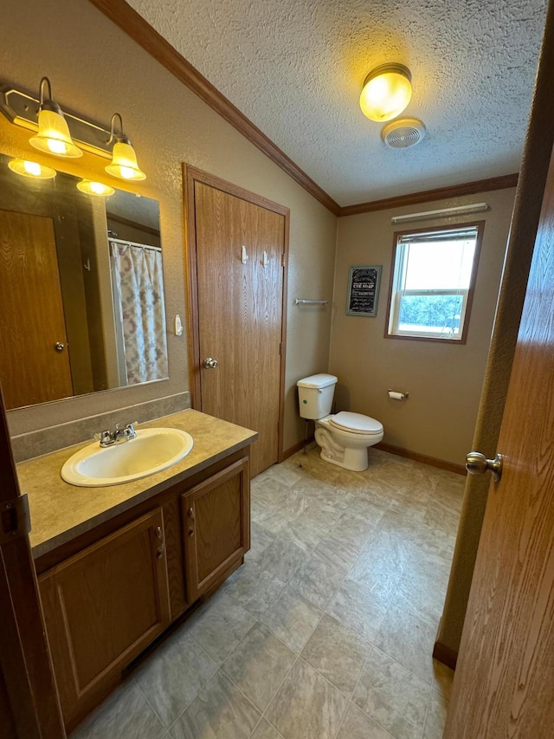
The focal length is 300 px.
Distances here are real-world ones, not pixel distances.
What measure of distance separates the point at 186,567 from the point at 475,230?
293cm

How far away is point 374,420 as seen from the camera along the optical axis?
2656 millimetres

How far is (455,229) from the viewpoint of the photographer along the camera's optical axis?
2393 millimetres

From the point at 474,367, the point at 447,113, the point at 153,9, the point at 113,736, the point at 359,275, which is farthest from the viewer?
the point at 359,275

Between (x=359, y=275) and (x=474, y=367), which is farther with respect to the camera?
(x=359, y=275)

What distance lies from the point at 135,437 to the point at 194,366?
56 centimetres

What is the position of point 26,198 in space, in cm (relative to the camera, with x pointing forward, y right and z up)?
(108, -91, 62)

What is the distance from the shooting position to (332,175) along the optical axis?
2.32 metres

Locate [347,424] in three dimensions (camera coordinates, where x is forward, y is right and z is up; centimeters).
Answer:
(255, 61, -47)

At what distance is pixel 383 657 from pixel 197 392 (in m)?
1.52

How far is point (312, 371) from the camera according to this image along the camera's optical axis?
296cm

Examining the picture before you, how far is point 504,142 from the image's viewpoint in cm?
181

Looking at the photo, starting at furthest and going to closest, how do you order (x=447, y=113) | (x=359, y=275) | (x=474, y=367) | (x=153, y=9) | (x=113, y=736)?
(x=359, y=275) → (x=474, y=367) → (x=447, y=113) → (x=153, y=9) → (x=113, y=736)

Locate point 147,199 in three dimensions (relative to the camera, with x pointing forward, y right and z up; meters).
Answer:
(1.43, -0.62, 0.82)

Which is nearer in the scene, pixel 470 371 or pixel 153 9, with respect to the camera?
pixel 153 9

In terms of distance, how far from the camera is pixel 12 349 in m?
1.09

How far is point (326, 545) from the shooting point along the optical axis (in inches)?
70.7

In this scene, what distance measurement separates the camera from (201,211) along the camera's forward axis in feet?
5.53

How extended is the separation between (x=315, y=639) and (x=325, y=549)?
503mm

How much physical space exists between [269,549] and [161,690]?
0.77 metres

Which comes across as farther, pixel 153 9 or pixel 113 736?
pixel 153 9

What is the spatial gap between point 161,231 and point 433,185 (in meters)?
2.16

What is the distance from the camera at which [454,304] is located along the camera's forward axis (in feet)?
8.19
